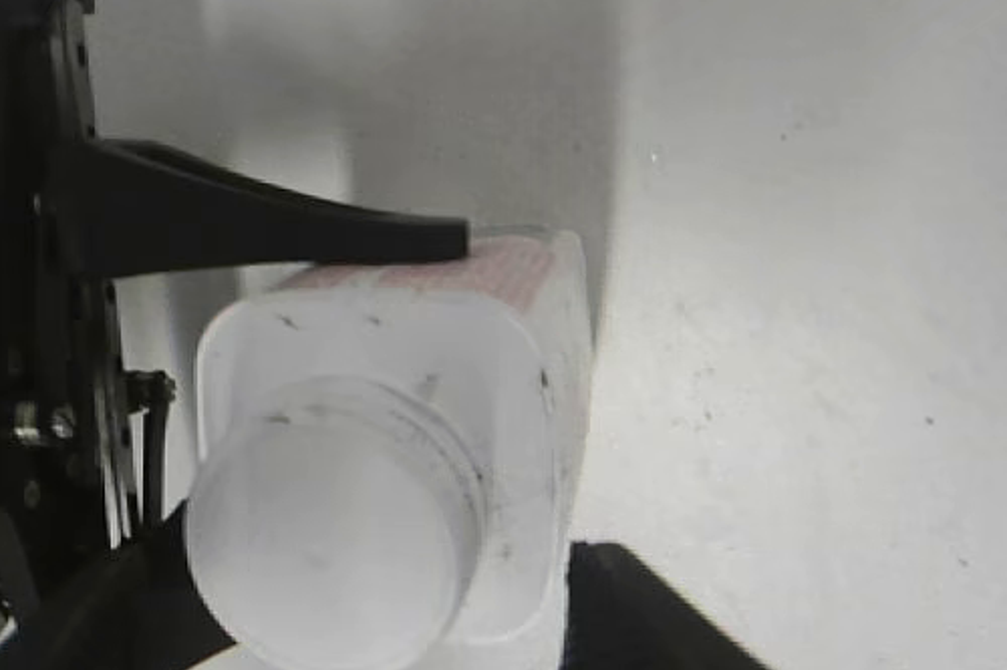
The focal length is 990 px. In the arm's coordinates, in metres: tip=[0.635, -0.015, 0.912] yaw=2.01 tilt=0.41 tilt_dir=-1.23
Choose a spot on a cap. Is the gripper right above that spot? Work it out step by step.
Cap: pixel (325, 552)
Where the gripper would land: (357, 618)
Error right in the image ~ -0.005 m
Error up in the image ~ 0.009 m
Image right, in the arm's axes = (cos(yaw), sin(yaw)) = (cos(2.01), sin(2.01)) = (-0.425, 0.905)
Image up, in the arm's axes = (-sin(yaw), cos(yaw)) = (-0.905, -0.425)
Move = error right * image right + error up * image up = -0.005 * (-0.425, 0.905) + 0.009 * (-0.905, -0.425) = (-0.006, -0.008) m
Goal = tip + move = (0.635, -0.015) + (-0.006, -0.008) = (0.629, -0.023) m
Length of the move = sqrt((-0.006)**2 + (-0.008)**2) = 0.010 m
Lined up (within 0.02 m)? 0.010 < 0.02, so yes
